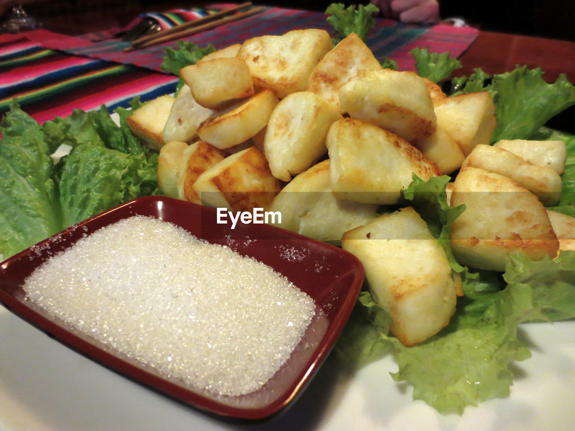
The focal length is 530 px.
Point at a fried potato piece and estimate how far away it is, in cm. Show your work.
Position in the image: (406, 273)
Endpoints: (378, 217), (435, 332)
Span in the image = sqrt((435 - 378)^2 + (332 - 217)^2) = 128 px
Actual span ≈ 3.8 cm
Distance from the camera = focal length * actual span / span in the image = 530 * 3.8 / 128 = 15.7 cm
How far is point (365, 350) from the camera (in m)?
0.156
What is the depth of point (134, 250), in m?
0.176
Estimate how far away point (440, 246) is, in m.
0.164
